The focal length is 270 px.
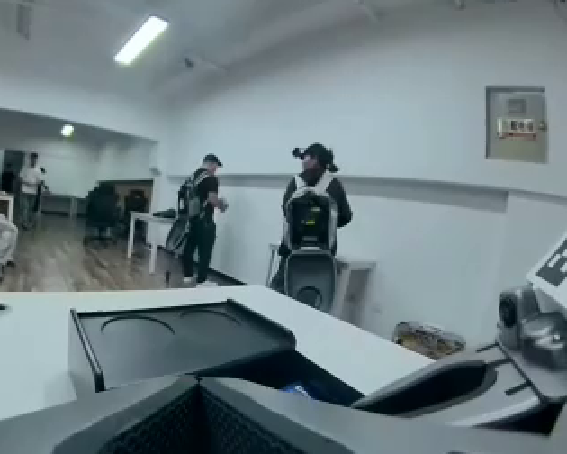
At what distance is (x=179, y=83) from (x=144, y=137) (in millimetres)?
1124

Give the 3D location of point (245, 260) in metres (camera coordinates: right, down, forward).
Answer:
(-0.449, 0.406, 3.309)

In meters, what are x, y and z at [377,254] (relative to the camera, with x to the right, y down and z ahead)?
(0.815, 0.233, 2.433)

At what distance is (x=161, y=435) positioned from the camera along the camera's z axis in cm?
6.7

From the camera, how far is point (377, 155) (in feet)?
8.116

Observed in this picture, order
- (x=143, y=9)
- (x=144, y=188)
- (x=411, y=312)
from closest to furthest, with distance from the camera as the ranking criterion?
1. (x=411, y=312)
2. (x=143, y=9)
3. (x=144, y=188)

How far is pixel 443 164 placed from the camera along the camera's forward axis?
7.063ft

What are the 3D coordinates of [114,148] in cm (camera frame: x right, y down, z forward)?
(-321.9, -162.9, 456.0)

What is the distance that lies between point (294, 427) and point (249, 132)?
354.9 centimetres

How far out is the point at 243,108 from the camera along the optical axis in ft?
11.283

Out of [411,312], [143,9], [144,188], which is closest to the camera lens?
[411,312]

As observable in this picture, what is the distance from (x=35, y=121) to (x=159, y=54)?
248.9cm

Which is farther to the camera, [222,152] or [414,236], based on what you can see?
[222,152]

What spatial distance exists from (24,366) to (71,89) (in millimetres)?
4648

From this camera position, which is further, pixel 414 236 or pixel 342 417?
pixel 414 236

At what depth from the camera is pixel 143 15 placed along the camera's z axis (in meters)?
2.623

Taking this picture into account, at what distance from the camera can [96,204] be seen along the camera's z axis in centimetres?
394.6

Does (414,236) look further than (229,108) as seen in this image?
No

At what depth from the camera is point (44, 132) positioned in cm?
343.4

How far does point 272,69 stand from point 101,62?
2.758m

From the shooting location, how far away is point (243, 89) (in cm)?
345.3

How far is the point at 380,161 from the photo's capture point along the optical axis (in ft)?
8.052

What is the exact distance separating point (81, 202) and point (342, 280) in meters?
5.000
